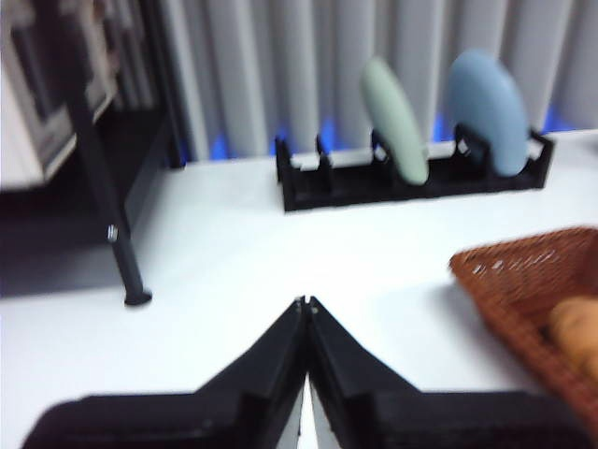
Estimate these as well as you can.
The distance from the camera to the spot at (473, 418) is 5.3 centimetres.
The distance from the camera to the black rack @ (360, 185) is 64.5 centimetres.
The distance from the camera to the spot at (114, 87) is 67.8 centimetres.
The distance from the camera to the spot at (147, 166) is 52.2 centimetres.
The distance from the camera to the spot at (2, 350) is 40.5 centimetres.
